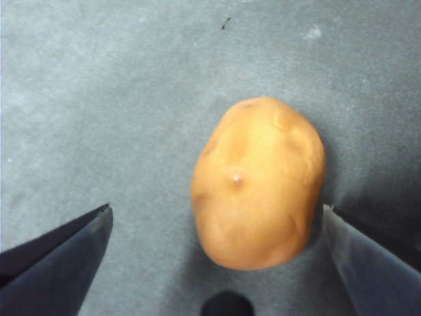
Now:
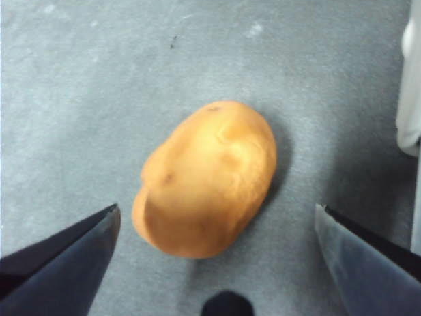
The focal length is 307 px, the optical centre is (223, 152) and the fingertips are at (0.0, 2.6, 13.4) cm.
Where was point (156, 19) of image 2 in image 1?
out of view
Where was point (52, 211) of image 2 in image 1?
[63, 160]
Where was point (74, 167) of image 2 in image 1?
[94, 122]
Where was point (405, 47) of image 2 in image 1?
out of view
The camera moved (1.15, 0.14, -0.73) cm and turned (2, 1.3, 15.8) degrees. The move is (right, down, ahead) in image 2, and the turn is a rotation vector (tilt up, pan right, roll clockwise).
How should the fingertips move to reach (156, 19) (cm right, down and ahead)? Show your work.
In image 1: out of view, so can't triangulate
Depth: about 29.1 cm
Right of the camera = (x - centre x) * depth / focal length = (156 - 223) * 29.1 / 307 = -6.4 cm
Down from the camera = (y - centre y) * depth / focal length = (19 - 152) * 29.1 / 307 = -12.6 cm
Offset = (right, down, depth) - fingertips = (-6.4, -12.6, 29.1) - (0.0, 2.6, 13.4) = (-6.4, -15.2, 15.7) cm
Between the fingers? no
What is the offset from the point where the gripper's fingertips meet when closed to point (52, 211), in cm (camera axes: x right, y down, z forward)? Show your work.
In image 1: (63, 160)
Lens distortion: small
Without the rotation = (63, 160) rotated by (-2, -1.3, -15.8) degrees = (63, 216)
Shift in x = 63 - 52 = 11 px
Pixels from centre = 63 - 223 = -160 px
Depth = (focal length * move right - pixels from centre * move ahead) / shift = (307 * 1.15 - (-160) * (-0.73)) / 11 = (353.05 - 116.8) / 11 = 236.25 / 11 = 21.5 cm
Right of the camera = (x - centre x) * depth / focal length = (52 - 223) * 21.5 / 307 = -12.0 cm
Down from the camera = (y - centre y) * depth / focal length = (211 - 152) * 21.5 / 307 = 4.1 cm
Offset = (right, down, depth) - fingertips = (-12.0, 4.1, 21.5) - (0.0, 2.6, 13.4) = (-12.0, 1.5, 8.1) cm
Between the fingers? no
